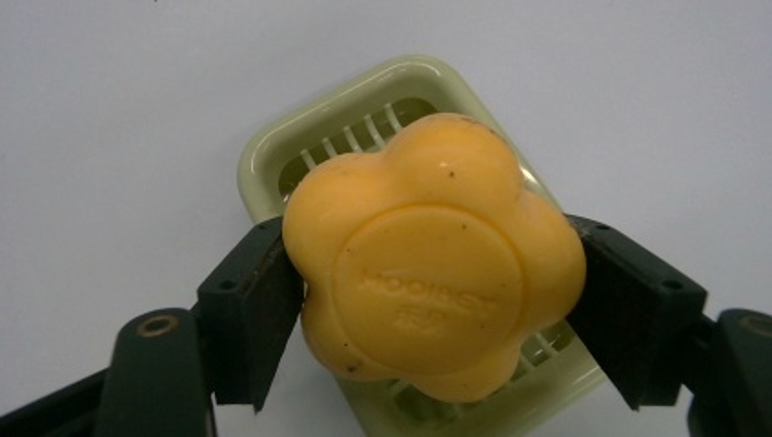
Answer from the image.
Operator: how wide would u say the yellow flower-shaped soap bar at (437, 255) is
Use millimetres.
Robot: 53 mm
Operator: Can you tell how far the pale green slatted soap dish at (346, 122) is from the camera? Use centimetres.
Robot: 14.0 cm
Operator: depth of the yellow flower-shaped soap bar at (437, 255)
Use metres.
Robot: 0.069 m
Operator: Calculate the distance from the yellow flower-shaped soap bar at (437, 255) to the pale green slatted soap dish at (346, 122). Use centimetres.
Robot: 8.5 cm
